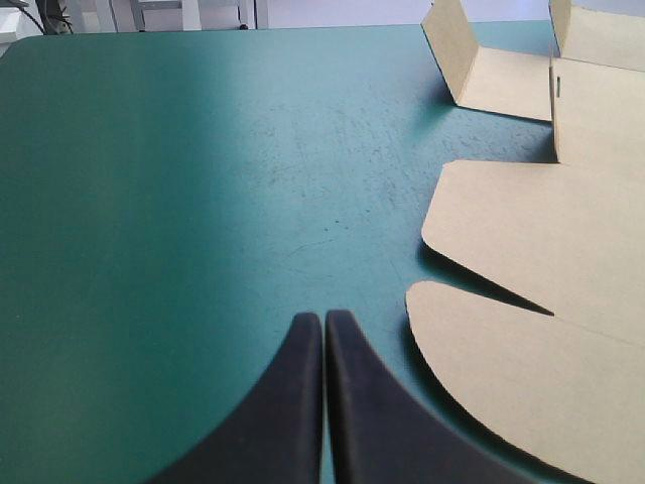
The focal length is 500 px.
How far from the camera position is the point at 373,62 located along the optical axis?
65.3 cm

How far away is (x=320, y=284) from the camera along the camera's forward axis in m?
0.36

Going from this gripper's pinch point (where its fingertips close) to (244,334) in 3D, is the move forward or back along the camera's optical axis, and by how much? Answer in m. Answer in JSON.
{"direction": "forward", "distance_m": 0.207}

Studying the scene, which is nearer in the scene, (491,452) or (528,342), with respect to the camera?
(491,452)

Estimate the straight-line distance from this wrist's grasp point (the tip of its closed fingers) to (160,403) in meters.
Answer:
0.21

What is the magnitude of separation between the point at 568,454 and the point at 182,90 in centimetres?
51.1

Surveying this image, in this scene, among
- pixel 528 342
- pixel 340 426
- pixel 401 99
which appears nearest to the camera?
pixel 340 426

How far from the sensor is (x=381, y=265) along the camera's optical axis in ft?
1.23

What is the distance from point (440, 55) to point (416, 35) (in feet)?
0.66

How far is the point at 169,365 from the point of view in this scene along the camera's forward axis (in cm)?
30.9

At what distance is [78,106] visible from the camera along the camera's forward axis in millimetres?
553

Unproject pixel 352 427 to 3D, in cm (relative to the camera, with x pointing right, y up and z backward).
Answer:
(0.5, -3.0, -7.1)

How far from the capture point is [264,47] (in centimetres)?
68.3

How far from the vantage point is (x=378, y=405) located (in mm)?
77

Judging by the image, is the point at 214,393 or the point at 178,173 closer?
the point at 214,393

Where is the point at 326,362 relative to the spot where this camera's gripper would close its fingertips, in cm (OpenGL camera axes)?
(0.0, 0.2, 2.0)

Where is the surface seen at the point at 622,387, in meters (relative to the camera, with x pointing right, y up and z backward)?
(0.181, -0.102, -0.301)

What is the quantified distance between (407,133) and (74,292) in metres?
0.34

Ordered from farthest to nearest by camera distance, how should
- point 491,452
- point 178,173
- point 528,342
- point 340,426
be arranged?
point 178,173 → point 528,342 → point 491,452 → point 340,426

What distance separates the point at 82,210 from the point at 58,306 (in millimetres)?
104

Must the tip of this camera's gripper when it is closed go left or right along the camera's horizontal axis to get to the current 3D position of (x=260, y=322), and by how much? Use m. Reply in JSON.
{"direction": "left", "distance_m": 0.040}

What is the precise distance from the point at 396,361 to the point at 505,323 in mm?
82

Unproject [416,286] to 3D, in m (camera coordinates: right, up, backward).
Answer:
(0.071, -0.050, -0.358)

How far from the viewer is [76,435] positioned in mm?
276

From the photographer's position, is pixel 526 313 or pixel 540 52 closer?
pixel 526 313

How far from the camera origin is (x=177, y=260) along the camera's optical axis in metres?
0.38
